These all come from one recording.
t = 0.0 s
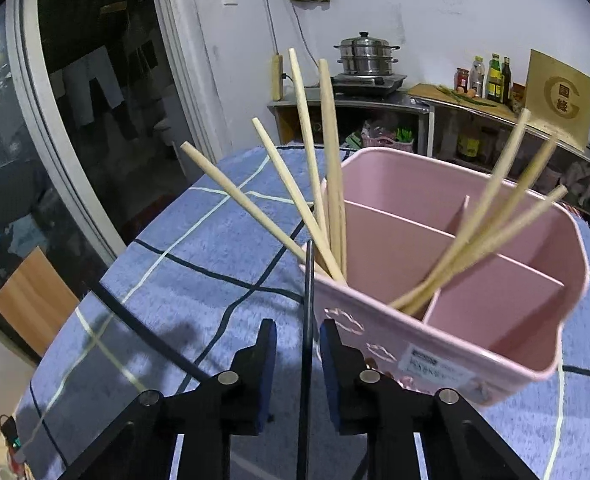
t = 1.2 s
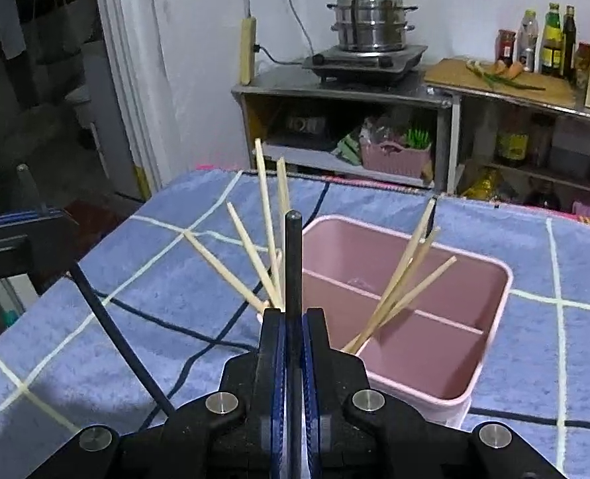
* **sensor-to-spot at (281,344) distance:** 10.3 cm
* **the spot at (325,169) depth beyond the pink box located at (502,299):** 118.7 cm
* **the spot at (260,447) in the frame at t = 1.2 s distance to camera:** 7.0 cm
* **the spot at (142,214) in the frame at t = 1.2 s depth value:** 61.4 cm
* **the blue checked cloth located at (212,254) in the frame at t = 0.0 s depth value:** 31.8 cm
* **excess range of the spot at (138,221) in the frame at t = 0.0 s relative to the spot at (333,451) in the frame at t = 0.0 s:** 175.8 cm
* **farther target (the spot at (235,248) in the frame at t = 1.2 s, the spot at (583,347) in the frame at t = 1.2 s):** The spot at (235,248) in the frame at t = 1.2 s
